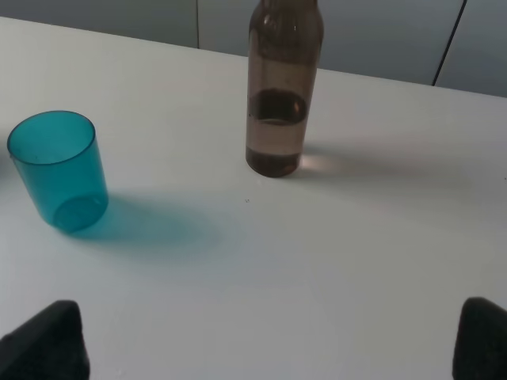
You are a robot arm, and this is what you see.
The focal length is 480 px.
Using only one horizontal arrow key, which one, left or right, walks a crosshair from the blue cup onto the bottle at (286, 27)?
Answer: right
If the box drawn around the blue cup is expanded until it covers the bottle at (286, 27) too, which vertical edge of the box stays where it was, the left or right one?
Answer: left
